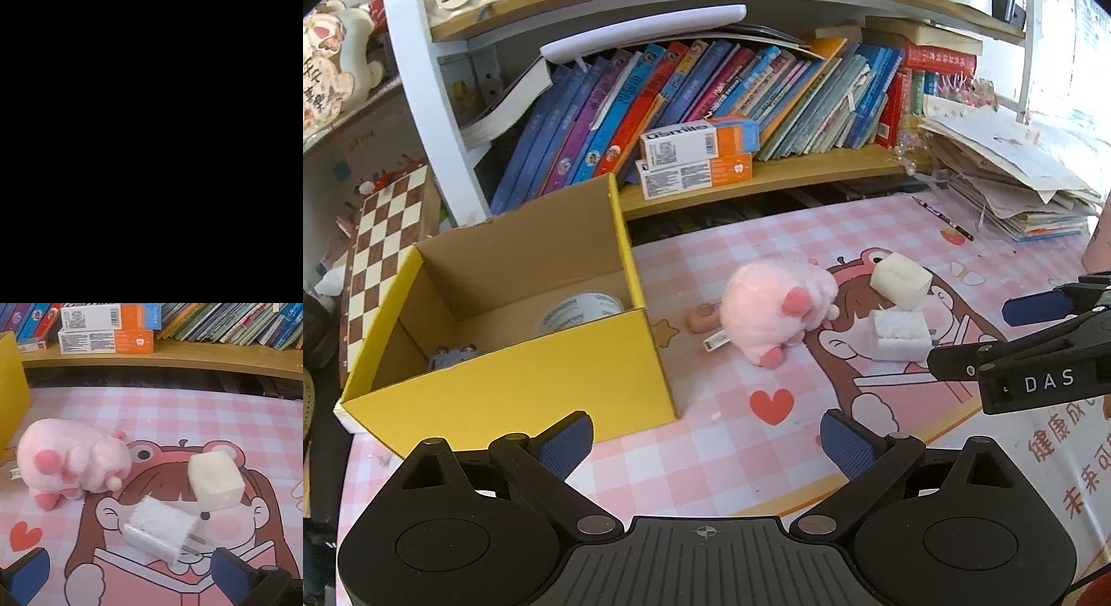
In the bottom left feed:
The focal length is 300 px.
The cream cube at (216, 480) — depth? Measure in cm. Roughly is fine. 27 centimetres
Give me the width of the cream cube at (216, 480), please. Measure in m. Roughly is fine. 0.05 metres
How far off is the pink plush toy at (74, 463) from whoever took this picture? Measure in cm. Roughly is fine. 26 centimetres
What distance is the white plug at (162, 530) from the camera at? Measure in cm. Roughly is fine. 24 centimetres
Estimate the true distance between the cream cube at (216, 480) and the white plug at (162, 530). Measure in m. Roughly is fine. 0.07 metres
